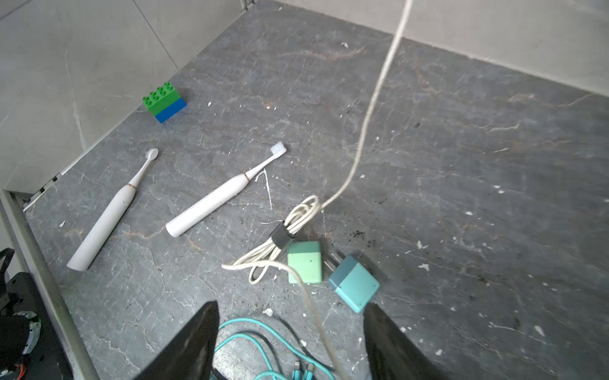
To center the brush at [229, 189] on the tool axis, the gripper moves 10 cm to the left and 5 cm down.
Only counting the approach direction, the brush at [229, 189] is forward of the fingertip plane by 22 cm.
